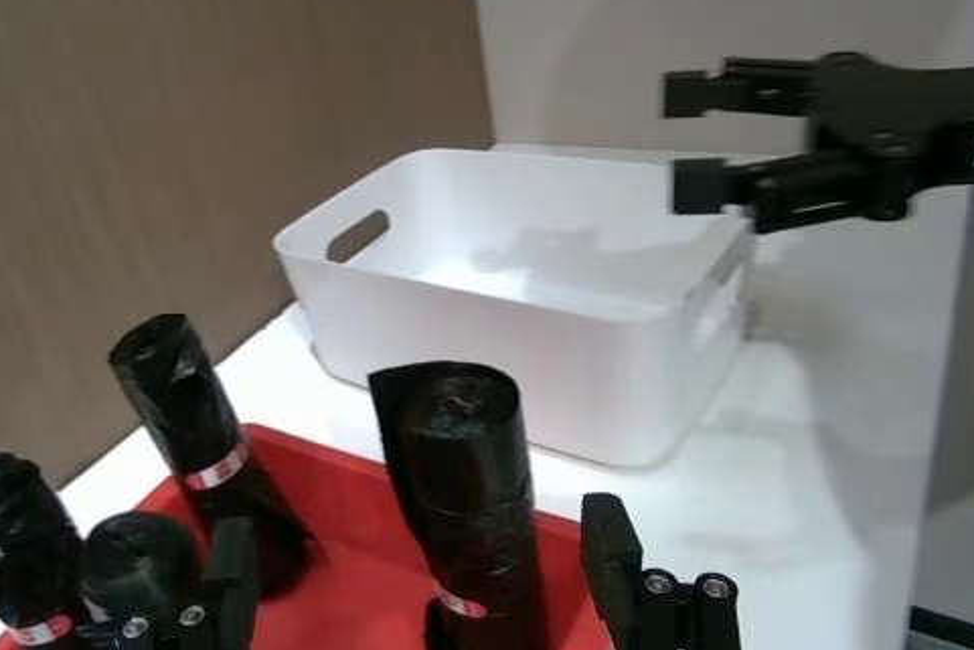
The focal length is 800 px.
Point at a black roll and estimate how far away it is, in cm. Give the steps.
Position in the image: (448, 414)
Edge pixels: (420, 541), (532, 517)
Size in pixels = √((532 − 420)² + (541 − 517)²) = 115 px
True size ≈ 4.5 cm
Depth = focal length × true size / size in pixels = 800 × 4.5 / 115 = 31.3 cm
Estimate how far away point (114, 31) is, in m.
0.549
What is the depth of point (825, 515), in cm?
42.6
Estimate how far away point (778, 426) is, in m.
0.491
